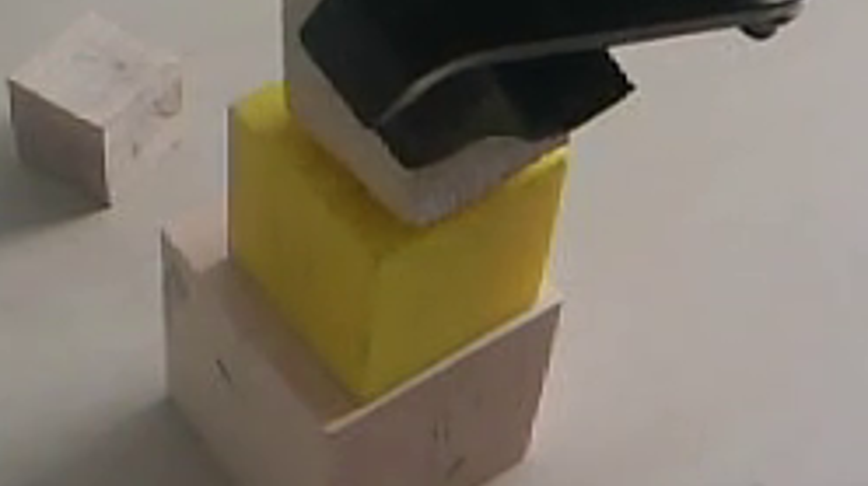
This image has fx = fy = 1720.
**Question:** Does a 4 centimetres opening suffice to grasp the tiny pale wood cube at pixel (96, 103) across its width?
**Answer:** no

